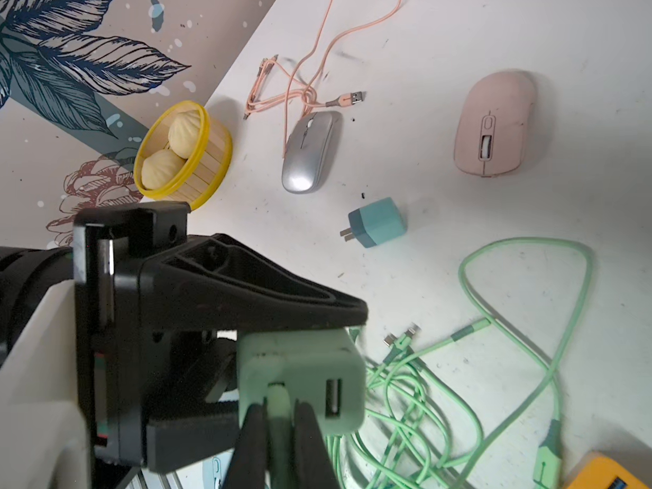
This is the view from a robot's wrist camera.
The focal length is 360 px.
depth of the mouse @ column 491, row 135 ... 32 cm
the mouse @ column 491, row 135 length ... 10 cm
